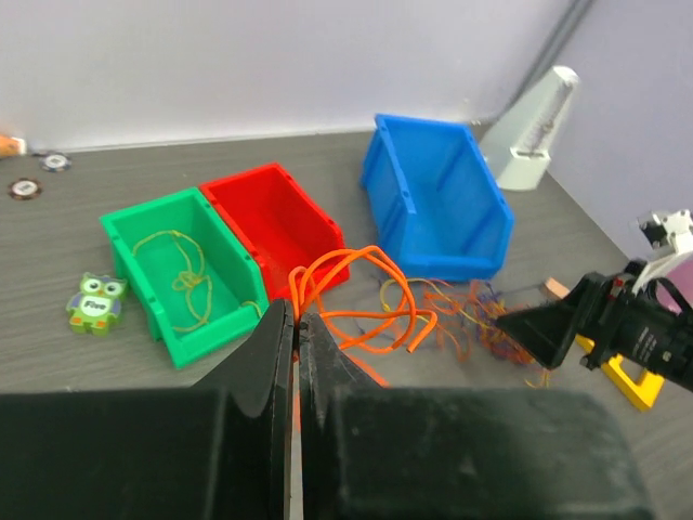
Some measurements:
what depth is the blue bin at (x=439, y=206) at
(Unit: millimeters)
About 760 millimeters
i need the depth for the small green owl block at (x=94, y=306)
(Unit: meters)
About 0.510 meters
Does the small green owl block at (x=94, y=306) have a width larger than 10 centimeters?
No
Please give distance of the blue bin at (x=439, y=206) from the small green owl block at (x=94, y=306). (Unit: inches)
About 20.9 inches
